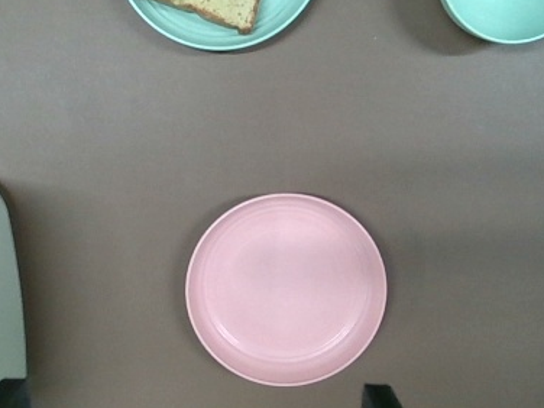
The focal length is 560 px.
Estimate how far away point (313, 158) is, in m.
0.566
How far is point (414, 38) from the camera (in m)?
0.547
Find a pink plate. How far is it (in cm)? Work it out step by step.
Position in the image: (288, 274)
Edges: (216, 359), (355, 220)
Apparent size = √((355 - 216)² + (359 - 220)²) = 197 px
Actual size ≈ 20.0 cm
Depth = focal length × actual size / apparent size = 560 × 20.0 / 197 = 56.9 cm
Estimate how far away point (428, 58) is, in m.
0.549
